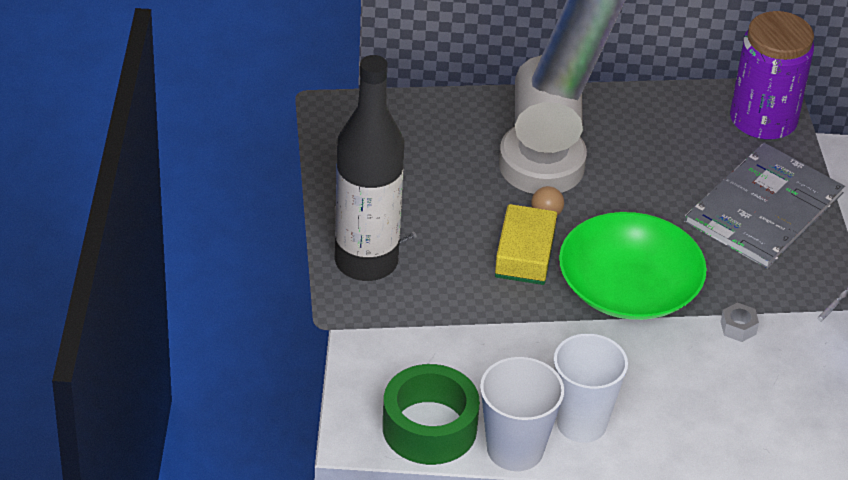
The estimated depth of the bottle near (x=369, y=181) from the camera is 2.49 m.
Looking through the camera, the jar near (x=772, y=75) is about 2.73 m away.
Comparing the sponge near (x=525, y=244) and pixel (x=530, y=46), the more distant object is pixel (x=530, y=46).
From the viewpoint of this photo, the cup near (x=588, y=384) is 2.46 m away.
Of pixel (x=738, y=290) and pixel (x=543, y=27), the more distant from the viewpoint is pixel (x=543, y=27).
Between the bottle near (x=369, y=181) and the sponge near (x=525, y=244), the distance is 0.23 m.
